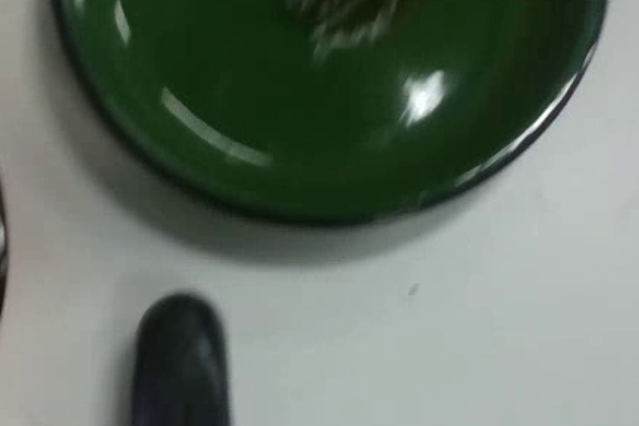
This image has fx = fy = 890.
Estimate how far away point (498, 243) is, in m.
0.37
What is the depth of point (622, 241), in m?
0.37
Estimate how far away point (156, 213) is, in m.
0.37
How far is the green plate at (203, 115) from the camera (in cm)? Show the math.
Physical size ≈ 19.0 cm
Opposite edges: (85, 90), (573, 90)
Size in pixels = 573 - 85 = 488 px
Distance from the camera = focal length × physical size / size in pixels = 890 × 19.0 / 488 = 34.7 cm
